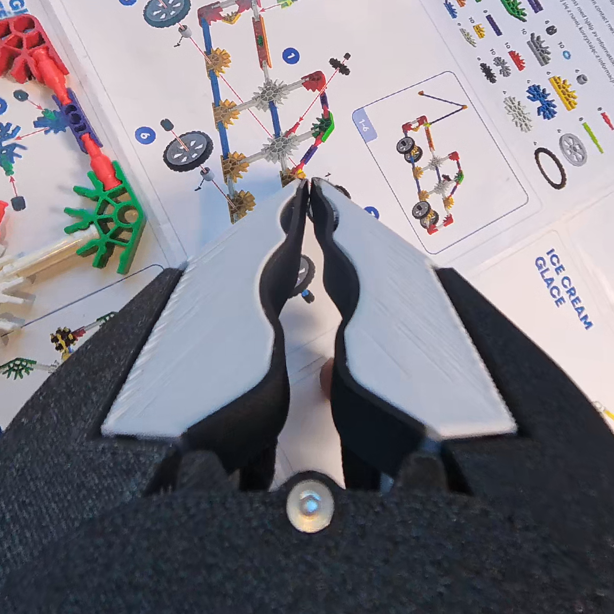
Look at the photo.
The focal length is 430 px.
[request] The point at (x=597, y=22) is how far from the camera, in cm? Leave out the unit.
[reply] 18.2
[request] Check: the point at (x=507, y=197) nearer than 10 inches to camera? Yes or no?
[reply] yes
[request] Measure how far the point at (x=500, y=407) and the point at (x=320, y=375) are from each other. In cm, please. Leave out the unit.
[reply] 8.8
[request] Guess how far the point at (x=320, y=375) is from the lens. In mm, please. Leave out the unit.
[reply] 155
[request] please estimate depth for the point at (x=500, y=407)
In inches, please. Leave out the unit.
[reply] 2.8
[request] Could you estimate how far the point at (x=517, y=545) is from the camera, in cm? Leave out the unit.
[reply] 5.4
